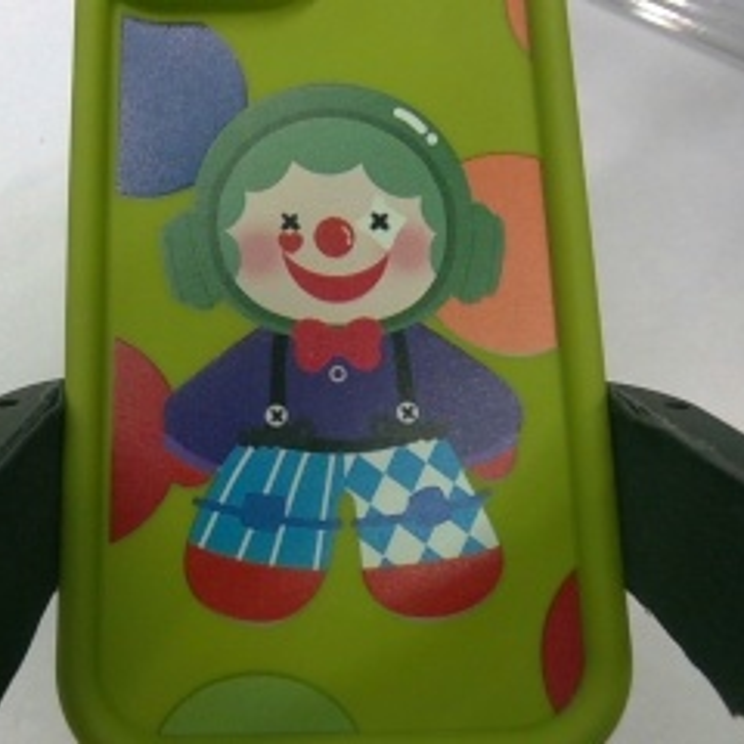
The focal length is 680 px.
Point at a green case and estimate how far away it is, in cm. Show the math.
Location: (342, 571)
Endpoints: (69, 372), (602, 372)
Size in the image = 602 − 69 = 533 px
Actual size ≈ 6.9 cm
Distance from the camera = focal length × actual size / size in the image = 680 × 6.9 / 533 = 8.8 cm
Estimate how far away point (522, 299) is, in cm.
8.8
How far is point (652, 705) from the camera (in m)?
0.144
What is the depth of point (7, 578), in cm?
7.0
